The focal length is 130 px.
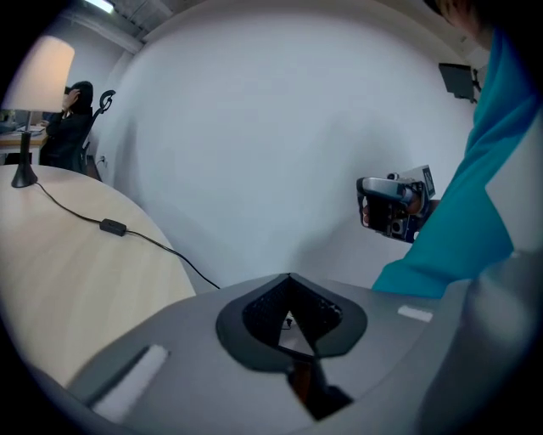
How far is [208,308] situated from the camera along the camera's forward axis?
0.056 m

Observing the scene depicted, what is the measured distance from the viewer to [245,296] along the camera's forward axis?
7.0 cm

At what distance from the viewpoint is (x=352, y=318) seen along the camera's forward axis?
0.149 feet

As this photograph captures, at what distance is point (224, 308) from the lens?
0.187 ft

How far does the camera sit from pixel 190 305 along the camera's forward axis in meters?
0.056

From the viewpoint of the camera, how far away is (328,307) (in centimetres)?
5.9

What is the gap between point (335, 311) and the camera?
0.179 ft

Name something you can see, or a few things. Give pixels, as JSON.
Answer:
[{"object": "lamp", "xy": [38, 77]}]

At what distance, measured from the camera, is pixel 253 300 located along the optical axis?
2.59 inches
